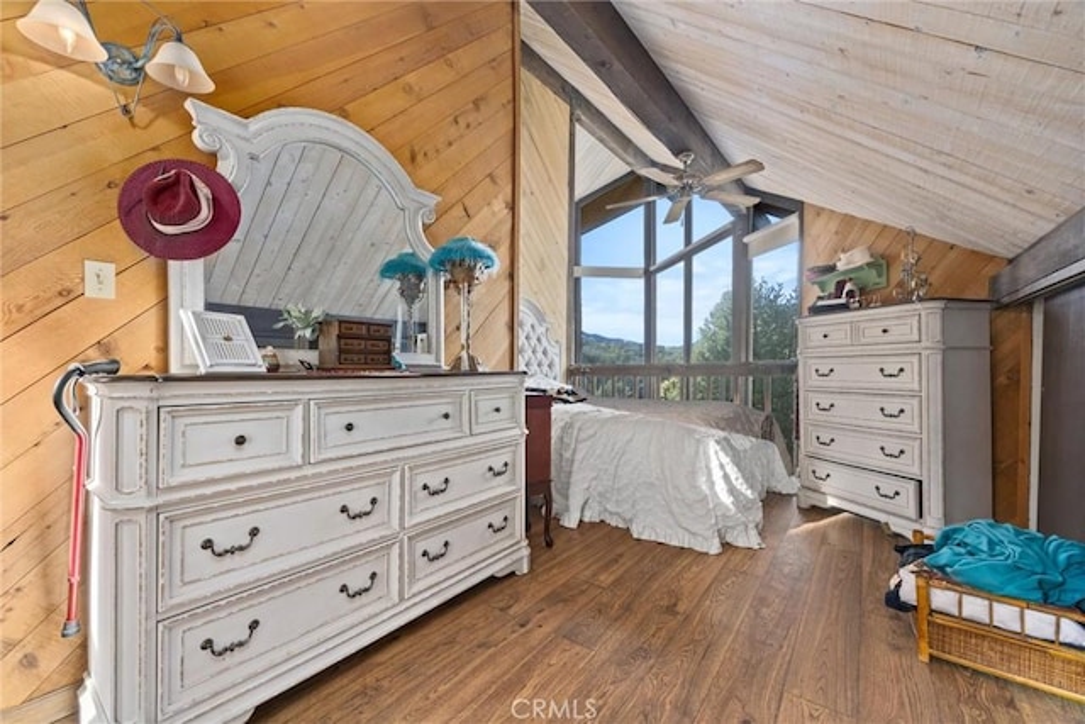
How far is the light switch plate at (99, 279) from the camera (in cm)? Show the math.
Edges: (99, 261), (99, 299)
Physical size ≈ 12.0 cm
Size in the image = 299 - 261 = 38 px
Focal length ≈ 470 px
Depth = focal length · physical size / size in the image = 470 · 12.0 / 38 = 148.4 cm
